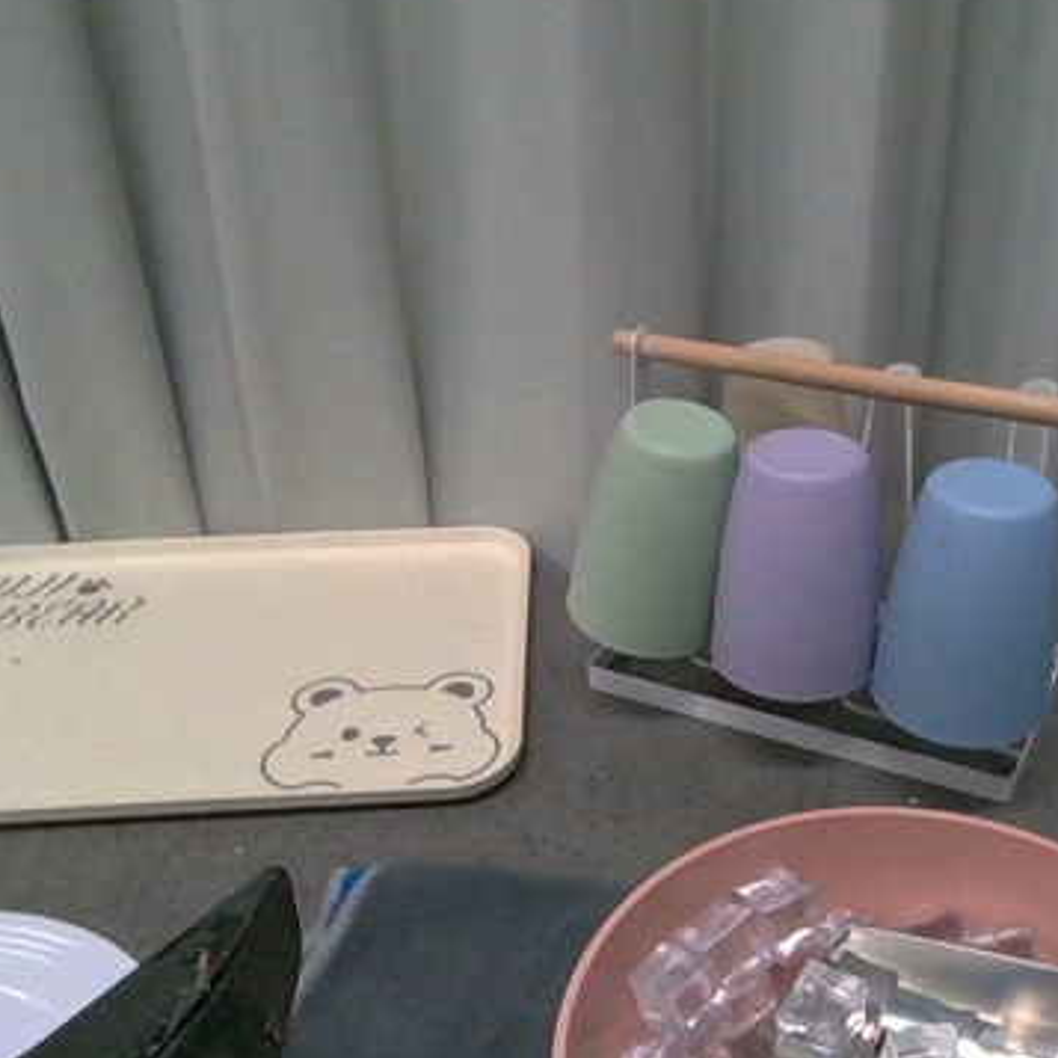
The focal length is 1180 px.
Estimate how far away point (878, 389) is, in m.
0.553
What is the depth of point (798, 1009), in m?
0.349
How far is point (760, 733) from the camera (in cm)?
60.6
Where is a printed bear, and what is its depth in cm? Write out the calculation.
Pixel: (354, 739)
Endpoints: (284, 738), (488, 728)
Span in pixels = √((488 − 284)² + (738 − 728)²) = 204 px
Actual span ≈ 10.4 cm
Depth = focal length × actual span / span in pixels = 1180 × 10.4 / 204 = 60.2 cm
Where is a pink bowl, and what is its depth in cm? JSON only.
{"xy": [887, 863], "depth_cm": 39.9}
